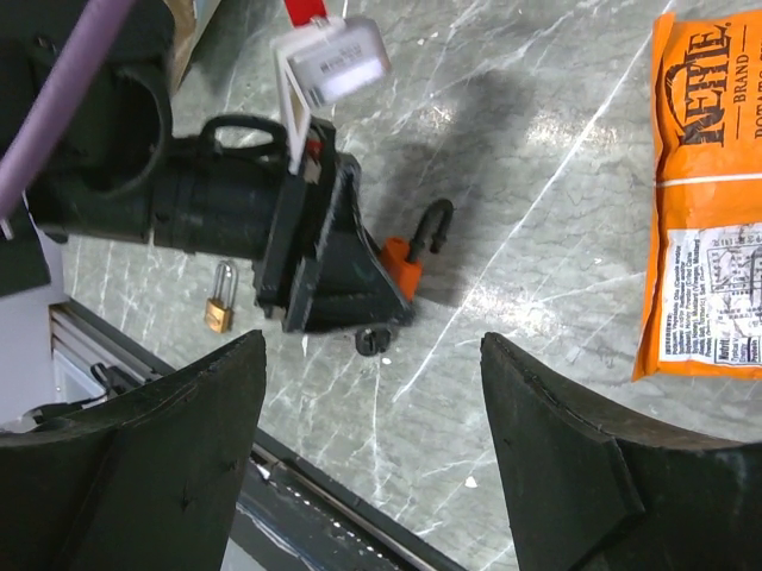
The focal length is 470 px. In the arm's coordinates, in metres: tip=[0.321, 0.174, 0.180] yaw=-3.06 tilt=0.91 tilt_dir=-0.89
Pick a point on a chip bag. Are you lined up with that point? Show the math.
Chip bag: at (703, 306)
Going straight down, the gripper lands at: (547, 276)
Error right in the image ≈ 0.082 m
Error up in the image ≈ -0.002 m
Image right, in the arm's axes = (cos(yaw), sin(yaw)) = (cos(-3.06), sin(-3.06)) = (-0.997, -0.082)
Image up, in the arm's axes = (-sin(yaw), cos(yaw)) = (0.082, -0.997)
Move = error right · image right + error up · image up = 0.082 · (-0.997, -0.082) + (-0.002) · (0.082, -0.997) = (-0.082, -0.005) m
Target = tip + move = (0.321, 0.174) + (-0.082, -0.005) = (0.239, 0.169) m
Length of the move = √((-0.082)² + (-0.005)²) = 0.082 m
Lined up (within 0.02 m)? 0.082 ≥ 0.02, so no
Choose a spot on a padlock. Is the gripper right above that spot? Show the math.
Padlock: at (218, 315)
Going straight down, the gripper lands at: (547, 276)
Error right in the image ≈ -0.318 m
Error up in the image ≈ -0.067 m
Image right, in the arm's axes = (cos(yaw), sin(yaw)) = (cos(-3.06), sin(-3.06)) = (-0.997, -0.082)
Image up, in the arm's axes = (-sin(yaw), cos(yaw)) = (0.082, -0.997)
Move = error right · image right + error up · image up = -0.318 · (-0.997, -0.082) + (-0.067) · (0.082, -0.997) = (0.312, 0.093) m
Target = tip + move = (0.321, 0.174) + (0.312, 0.093) = (0.633, 0.267) m
Length of the move = √(0.312² + 0.093²) = 0.326 m
Lined up (within 0.02 m)? 0.326 ≥ 0.02, so no
